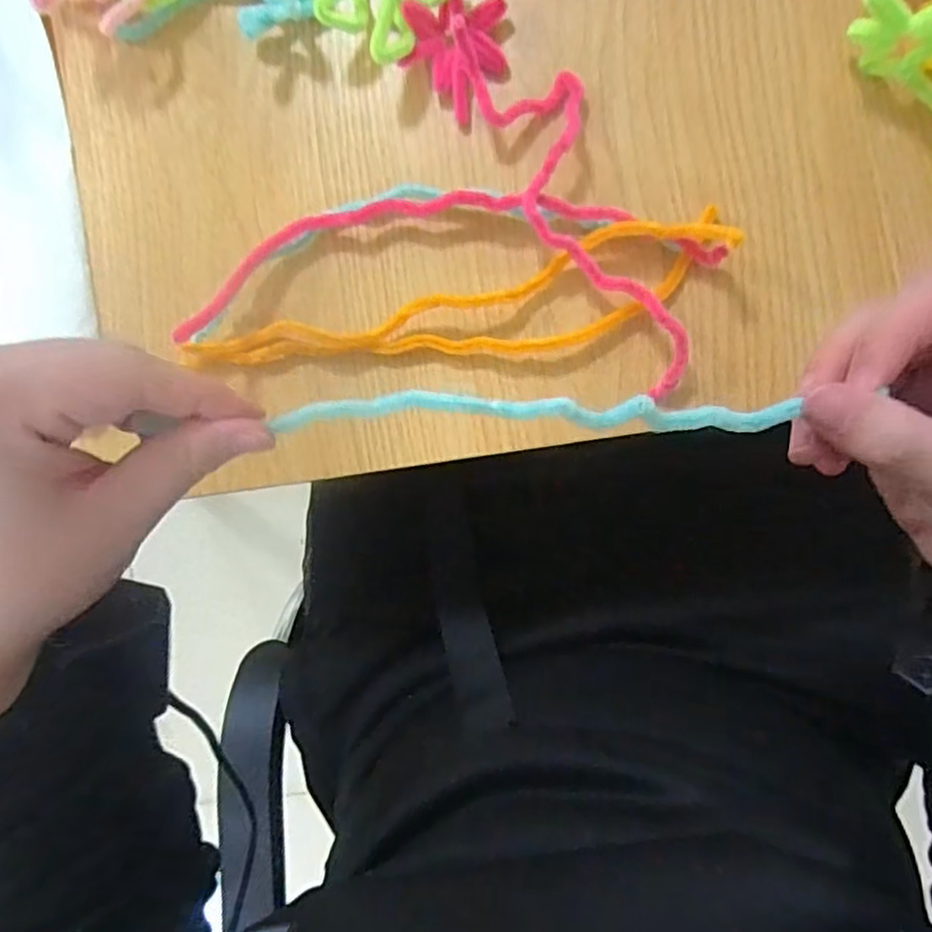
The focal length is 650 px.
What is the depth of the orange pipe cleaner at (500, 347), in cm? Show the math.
Edges: (195, 365), (720, 220)
True size: about 25.9 cm
Size in the image = sqrt((720 - 195)^2 + (365 - 220)^2) = 545 px
Distance = focal length * true size / size in the image = 650 * 25.9 / 545 = 30.9 cm
